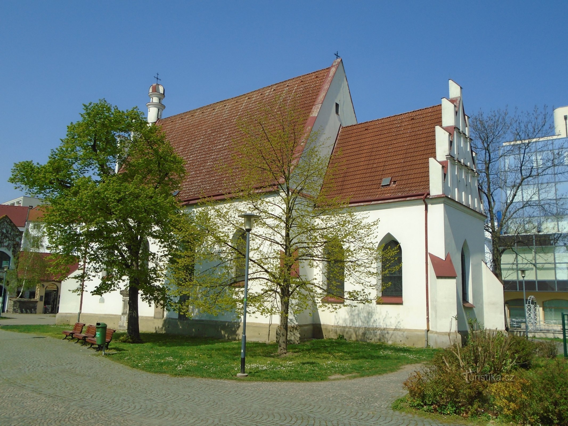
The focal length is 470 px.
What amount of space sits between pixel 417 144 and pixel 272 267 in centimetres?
949

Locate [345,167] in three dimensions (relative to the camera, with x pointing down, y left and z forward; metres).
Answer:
(-2.09, -2.81, 21.78)

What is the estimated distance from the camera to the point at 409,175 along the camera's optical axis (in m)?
19.4

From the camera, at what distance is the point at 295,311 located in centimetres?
1487

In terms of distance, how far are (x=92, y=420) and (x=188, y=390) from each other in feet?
8.51

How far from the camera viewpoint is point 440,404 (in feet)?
27.1

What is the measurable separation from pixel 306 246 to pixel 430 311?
5.69 m

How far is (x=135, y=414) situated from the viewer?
8.20 m

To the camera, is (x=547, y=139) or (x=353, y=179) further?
(x=547, y=139)

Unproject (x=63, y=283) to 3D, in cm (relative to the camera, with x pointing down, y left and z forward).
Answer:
(412, 1279, 2753)

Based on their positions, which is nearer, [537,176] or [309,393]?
[309,393]

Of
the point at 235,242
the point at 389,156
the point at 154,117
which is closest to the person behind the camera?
the point at 235,242

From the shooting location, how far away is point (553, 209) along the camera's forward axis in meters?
38.3

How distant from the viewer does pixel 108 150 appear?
18.6 metres

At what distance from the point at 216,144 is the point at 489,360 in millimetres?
18173

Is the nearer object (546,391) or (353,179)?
(546,391)

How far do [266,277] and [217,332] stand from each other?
5.07 m

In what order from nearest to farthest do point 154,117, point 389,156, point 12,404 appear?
point 12,404 → point 389,156 → point 154,117

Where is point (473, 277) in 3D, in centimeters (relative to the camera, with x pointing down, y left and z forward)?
(270, -795, 1986)

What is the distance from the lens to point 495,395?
306 inches

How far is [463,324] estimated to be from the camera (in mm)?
17938

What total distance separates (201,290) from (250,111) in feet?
40.0

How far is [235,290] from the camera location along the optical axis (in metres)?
16.3
